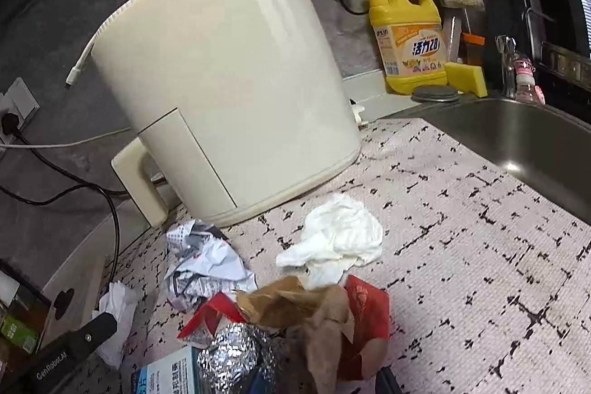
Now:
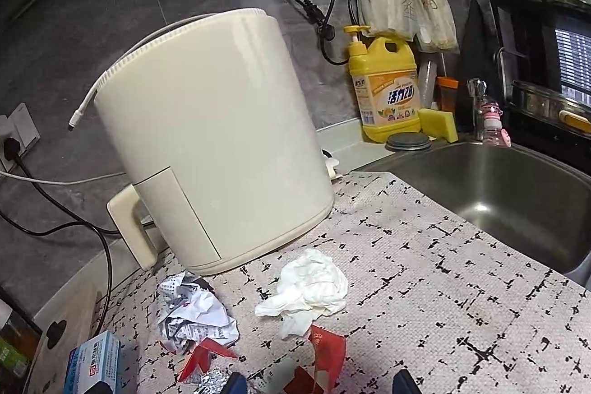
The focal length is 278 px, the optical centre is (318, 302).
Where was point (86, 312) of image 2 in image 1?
[94, 280]
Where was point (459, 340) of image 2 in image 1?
[510, 300]
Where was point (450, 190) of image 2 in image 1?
[481, 145]
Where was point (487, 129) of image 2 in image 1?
[520, 84]
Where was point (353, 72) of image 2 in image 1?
[374, 23]
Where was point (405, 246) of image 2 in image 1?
[444, 193]
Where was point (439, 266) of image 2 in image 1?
[483, 216]
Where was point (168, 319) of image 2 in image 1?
[176, 273]
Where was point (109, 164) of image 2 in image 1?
[113, 125]
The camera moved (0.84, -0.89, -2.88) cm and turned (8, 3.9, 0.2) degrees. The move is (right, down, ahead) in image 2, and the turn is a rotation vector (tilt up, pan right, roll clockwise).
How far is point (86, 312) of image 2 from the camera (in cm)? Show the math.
Match in image 1: (94, 280)
Lens distortion: too large to triangulate
Estimated depth ≈ 30.3 cm
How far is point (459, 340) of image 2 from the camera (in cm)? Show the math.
Match in image 1: (510, 300)
Lens distortion: too large to triangulate
Estimated depth ≈ 17.4 cm
